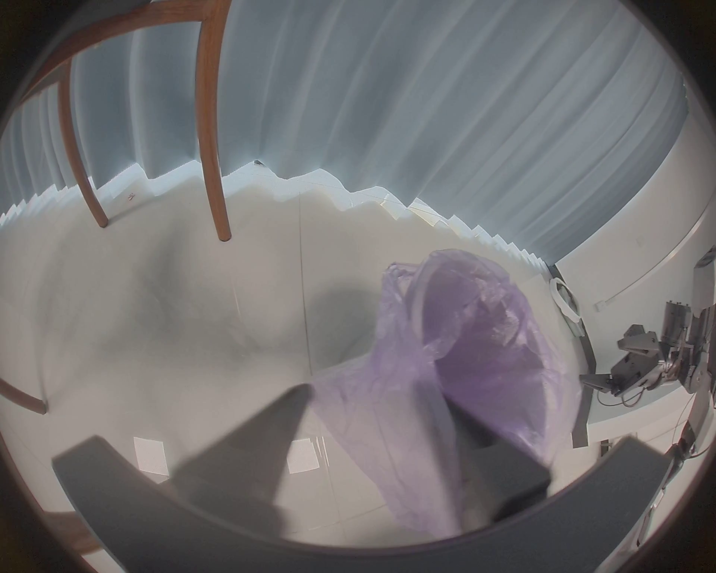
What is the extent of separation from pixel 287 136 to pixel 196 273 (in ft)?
1.188

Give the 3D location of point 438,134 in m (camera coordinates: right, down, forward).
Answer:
(0.235, -0.449, 0.453)

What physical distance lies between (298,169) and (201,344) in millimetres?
482

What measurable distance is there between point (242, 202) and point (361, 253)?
33.6 centimetres

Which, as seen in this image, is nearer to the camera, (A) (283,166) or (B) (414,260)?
(A) (283,166)

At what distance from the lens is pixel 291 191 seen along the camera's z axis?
1.664 feet

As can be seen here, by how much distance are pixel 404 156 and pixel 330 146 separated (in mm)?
237

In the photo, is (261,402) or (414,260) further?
(414,260)

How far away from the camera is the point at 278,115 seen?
34.1cm

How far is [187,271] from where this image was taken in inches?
11.49

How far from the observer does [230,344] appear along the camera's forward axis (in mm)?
273

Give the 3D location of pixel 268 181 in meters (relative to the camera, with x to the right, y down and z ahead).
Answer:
(-0.263, -0.311, 0.493)

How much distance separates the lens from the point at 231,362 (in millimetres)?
261

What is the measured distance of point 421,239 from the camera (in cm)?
64.2

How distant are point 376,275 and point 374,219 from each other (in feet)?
0.718

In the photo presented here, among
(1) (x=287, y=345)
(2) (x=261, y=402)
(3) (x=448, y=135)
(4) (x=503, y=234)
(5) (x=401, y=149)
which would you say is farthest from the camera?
(4) (x=503, y=234)

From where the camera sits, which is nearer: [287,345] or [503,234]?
[287,345]

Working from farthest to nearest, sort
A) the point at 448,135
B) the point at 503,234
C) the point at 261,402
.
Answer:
the point at 503,234 → the point at 448,135 → the point at 261,402

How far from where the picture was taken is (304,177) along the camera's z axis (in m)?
0.562

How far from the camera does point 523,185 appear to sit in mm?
636

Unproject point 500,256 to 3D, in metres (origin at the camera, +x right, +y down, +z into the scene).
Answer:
(0.785, -0.172, 0.915)

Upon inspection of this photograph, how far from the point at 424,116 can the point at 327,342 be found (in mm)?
652

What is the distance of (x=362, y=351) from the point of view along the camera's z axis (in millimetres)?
363
